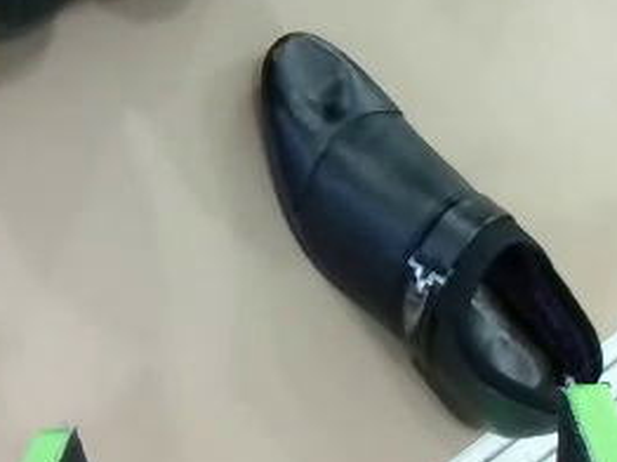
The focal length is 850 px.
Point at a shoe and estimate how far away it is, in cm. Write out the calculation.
Location: (385, 220)
Opposite edges: (349, 299), (469, 185)
Apparent span = √((469 - 349)² + (299 - 185)²) = 166 px
True span ≈ 9.4 cm
Depth = focal length · true span / apparent span = 850 · 9.4 / 166 = 48.1 cm
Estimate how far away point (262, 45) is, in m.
0.515
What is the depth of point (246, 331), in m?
0.476
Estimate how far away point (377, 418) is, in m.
0.494
